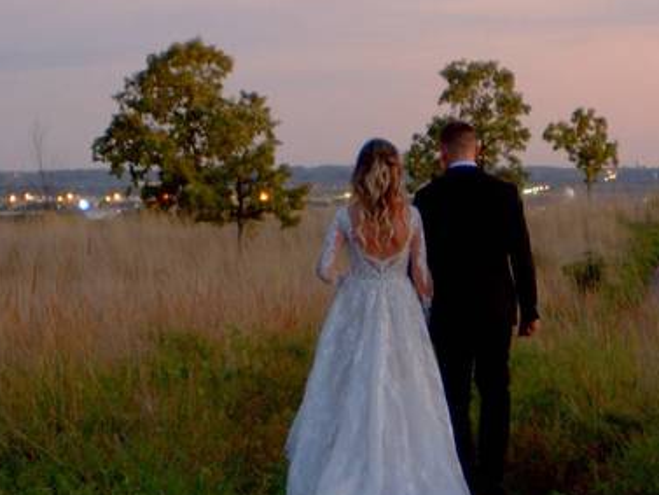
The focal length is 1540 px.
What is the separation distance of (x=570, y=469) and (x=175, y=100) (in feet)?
38.0

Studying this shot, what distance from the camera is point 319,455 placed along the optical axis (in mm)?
9975

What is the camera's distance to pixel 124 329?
12.6 m

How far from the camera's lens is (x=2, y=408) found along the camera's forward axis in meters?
10.2

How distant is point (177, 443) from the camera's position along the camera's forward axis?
34.1 feet

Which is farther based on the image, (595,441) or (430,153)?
(430,153)

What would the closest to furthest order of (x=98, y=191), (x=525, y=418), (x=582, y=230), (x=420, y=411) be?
(x=420, y=411) → (x=525, y=418) → (x=98, y=191) → (x=582, y=230)

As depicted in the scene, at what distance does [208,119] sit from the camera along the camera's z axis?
2115 cm

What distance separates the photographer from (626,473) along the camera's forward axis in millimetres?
9476

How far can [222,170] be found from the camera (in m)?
21.4

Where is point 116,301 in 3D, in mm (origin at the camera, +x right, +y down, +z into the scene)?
(-1956, 495, 14533)

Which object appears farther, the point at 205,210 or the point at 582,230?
the point at 582,230

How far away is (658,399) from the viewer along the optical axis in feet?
35.2

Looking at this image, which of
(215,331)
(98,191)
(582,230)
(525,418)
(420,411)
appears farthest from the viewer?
(582,230)

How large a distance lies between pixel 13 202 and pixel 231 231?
9716 millimetres

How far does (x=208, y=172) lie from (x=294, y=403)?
941 cm

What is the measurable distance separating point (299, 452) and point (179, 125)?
11698mm

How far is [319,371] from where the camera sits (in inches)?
404

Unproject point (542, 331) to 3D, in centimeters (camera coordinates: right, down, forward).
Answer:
(209, 83, 1507)

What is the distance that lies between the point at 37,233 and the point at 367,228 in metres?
13.5

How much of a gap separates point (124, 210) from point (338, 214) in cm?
1353

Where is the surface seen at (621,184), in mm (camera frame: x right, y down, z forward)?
(6851, -1470, 35827)

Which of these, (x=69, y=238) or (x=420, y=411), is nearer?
(x=420, y=411)
